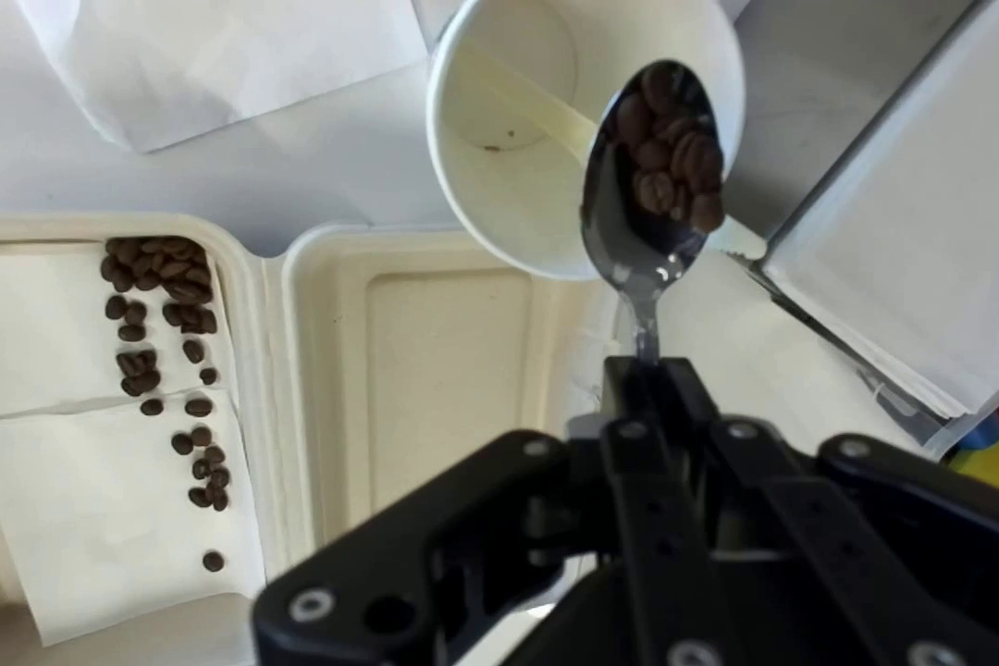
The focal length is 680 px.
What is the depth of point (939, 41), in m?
0.201
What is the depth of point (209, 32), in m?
0.249
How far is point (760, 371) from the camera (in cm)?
39.3
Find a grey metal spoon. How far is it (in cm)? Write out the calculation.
Position in the image: (652, 211)
Opposite edges: (652, 63), (652, 363)
Size in the image = 363 - 63 = 300 px
Real size ≈ 6.9 cm
Depth = focal length × real size / size in the image = 680 × 6.9 / 300 = 15.6 cm
